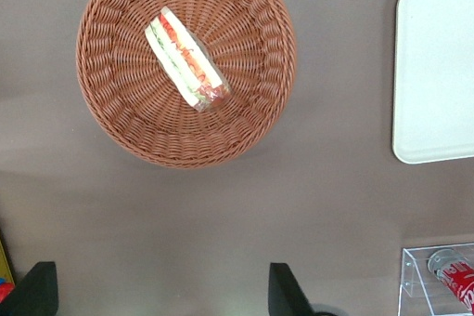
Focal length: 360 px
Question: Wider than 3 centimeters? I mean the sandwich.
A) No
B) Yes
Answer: B) Yes

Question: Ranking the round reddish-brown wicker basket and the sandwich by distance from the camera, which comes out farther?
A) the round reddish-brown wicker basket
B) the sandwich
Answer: A) the round reddish-brown wicker basket

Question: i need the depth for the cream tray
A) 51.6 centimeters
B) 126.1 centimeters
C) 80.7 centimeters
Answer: A) 51.6 centimeters

